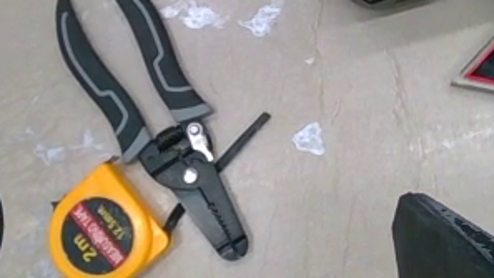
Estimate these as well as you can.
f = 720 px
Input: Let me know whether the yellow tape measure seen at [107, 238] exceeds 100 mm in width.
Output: no
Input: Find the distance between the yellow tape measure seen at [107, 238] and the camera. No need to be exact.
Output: 375 mm from the camera.
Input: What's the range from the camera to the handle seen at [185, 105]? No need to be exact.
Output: Maybe 387 mm.
